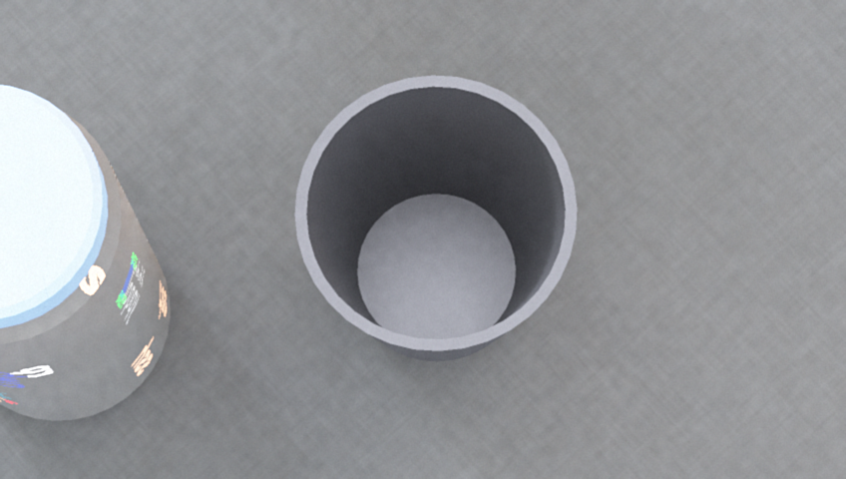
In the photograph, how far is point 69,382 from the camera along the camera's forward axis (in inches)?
29.42

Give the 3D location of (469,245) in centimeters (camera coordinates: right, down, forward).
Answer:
(1.3, 0.2, 81.4)

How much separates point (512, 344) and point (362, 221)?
0.056 metres

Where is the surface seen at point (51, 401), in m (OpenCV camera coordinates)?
(-0.101, 0.044, 0.769)

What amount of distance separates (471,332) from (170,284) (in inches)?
3.46

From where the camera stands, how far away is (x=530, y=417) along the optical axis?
80.8 centimetres

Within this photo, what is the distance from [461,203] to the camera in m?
0.817

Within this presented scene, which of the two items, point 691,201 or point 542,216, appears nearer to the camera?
point 542,216

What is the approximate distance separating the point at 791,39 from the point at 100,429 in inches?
9.06

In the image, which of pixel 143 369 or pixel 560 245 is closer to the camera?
pixel 560 245

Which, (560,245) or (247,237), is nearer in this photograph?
(560,245)

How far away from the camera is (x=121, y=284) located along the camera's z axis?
2.317ft

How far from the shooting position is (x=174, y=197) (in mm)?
822

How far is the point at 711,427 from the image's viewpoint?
0.807m

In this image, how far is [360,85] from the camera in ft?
2.718

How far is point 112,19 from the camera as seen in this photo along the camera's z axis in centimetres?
83.3

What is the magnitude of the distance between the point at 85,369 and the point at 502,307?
131 mm
